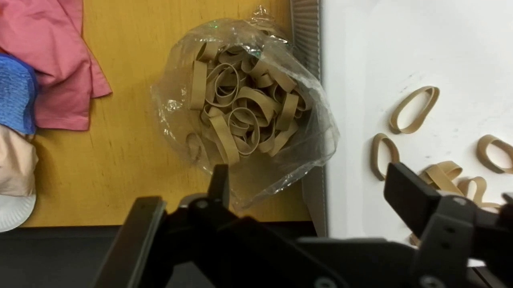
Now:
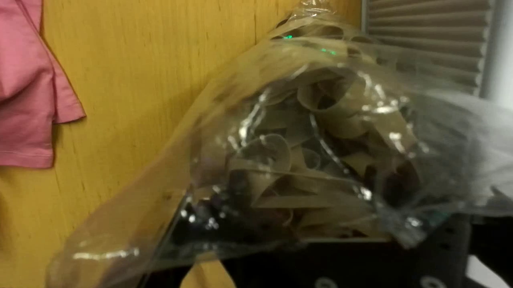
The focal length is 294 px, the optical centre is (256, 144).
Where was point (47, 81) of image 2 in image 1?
[87, 68]
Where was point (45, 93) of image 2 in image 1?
[85, 76]
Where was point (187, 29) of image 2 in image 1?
[181, 31]
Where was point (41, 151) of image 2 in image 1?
[81, 118]
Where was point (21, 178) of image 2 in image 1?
[65, 138]
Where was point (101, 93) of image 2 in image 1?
[123, 76]
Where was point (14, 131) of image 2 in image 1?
[64, 104]
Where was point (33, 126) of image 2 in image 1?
[77, 100]
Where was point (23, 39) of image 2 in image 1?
[71, 40]
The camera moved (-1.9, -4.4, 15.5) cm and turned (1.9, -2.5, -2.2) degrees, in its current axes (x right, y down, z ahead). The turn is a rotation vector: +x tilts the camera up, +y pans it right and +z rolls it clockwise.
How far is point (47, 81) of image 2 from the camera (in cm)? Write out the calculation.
In image 1: (87, 68)
Lens distortion: small
With the camera's turn undone = (87, 68) rotated by (-1.9, 2.5, 2.2) degrees = (108, 74)
Shift in x = 108 - 47 = 61 px
Pixels from centre = 108 - 256 = -148 px
Depth = (focal length * move right - pixels from centre * move ahead) / shift = (294 * (-1.9) - (-148) * 15.5) / 61 = (-558.6 - (-2294)) / 61 = 1735.4 / 61 = 28.4 cm
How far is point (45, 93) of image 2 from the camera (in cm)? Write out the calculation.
In image 1: (85, 76)
Lens distortion: small
With the camera's turn undone = (85, 76) rotated by (-1.9, 2.5, 2.2) degrees = (105, 82)
Shift in x = 105 - 45 = 60 px
Pixels from centre = 105 - 256 = -151 px
Depth = (focal length * move right - pixels from centre * move ahead) / shift = (294 * (-1.9) - (-151) * 15.5) / 60 = (-558.6 - (-2340.5)) / 60 = 1781.9 / 60 = 29.7 cm
